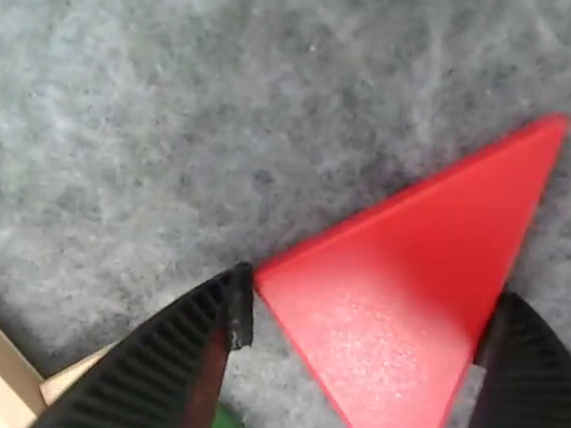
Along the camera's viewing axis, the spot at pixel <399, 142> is 0.10 m out.
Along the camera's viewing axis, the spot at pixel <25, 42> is 0.11 m out.
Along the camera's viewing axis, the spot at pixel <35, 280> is 0.13 m out.
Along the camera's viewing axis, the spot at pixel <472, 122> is 0.10 m out.
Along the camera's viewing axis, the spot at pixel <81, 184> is 0.12 m out.
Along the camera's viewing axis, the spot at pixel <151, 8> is 0.10 m out.
